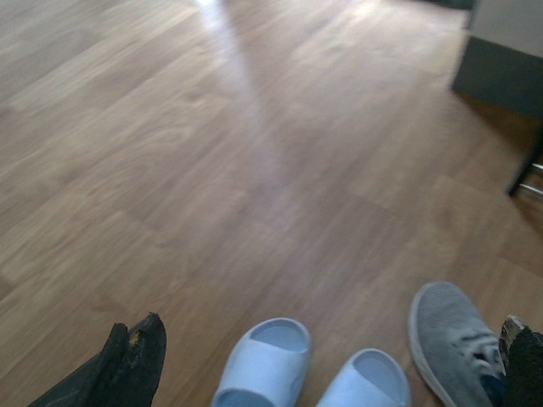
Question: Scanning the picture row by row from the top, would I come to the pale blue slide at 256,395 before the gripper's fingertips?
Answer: no

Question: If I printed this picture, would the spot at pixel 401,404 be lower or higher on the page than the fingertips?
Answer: lower

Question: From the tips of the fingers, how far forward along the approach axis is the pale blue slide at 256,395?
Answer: around 22.7 centimeters

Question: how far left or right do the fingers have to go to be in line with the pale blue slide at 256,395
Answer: left 4.7 centimeters

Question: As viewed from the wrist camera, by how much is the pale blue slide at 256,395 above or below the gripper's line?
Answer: down 30.1 centimeters

